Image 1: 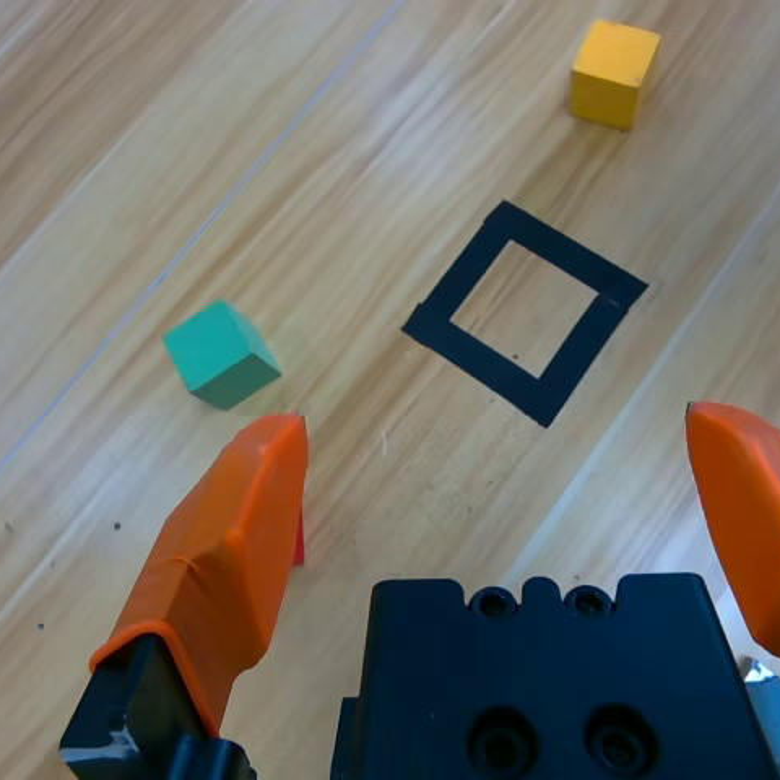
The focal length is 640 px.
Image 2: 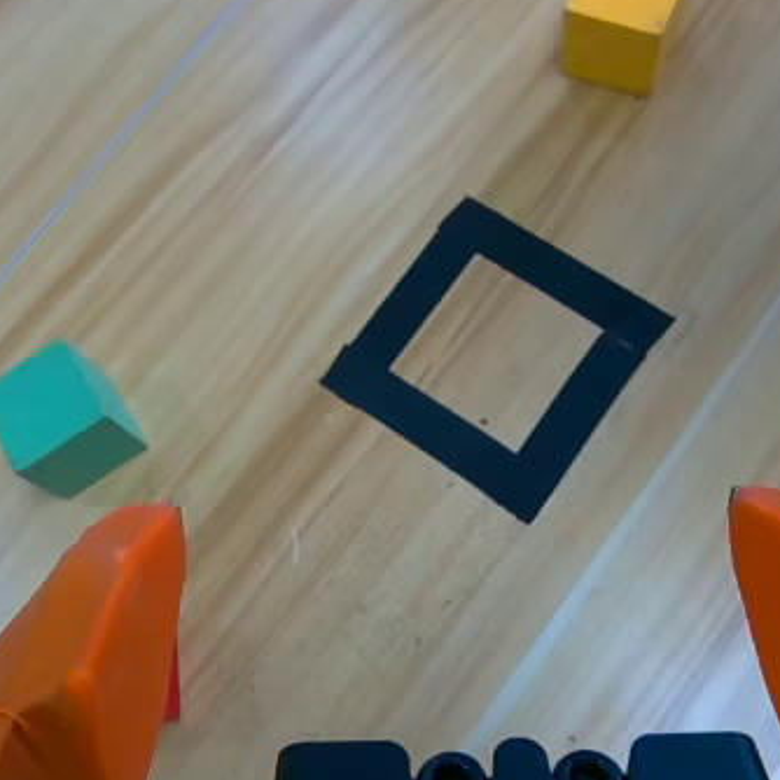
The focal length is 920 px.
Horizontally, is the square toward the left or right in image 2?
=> Right.
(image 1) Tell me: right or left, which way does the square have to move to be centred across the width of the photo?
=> Left.
